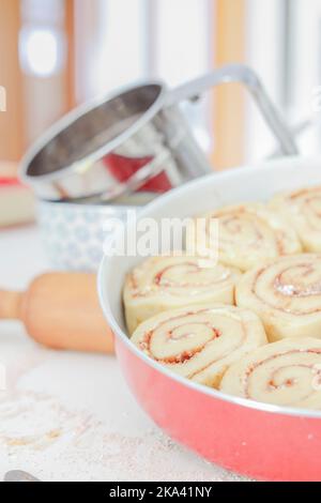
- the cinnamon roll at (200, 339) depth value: 596 mm
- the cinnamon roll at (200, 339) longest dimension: 70 mm
